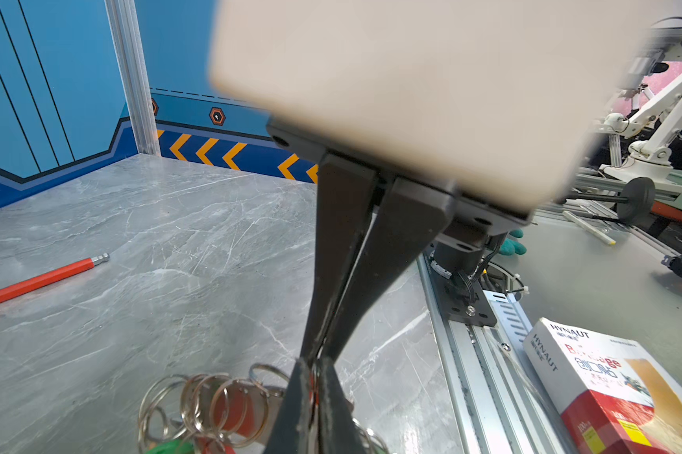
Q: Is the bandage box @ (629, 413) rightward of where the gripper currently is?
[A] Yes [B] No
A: [A] Yes
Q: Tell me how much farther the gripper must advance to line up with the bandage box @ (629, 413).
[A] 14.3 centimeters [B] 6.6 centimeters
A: [B] 6.6 centimeters
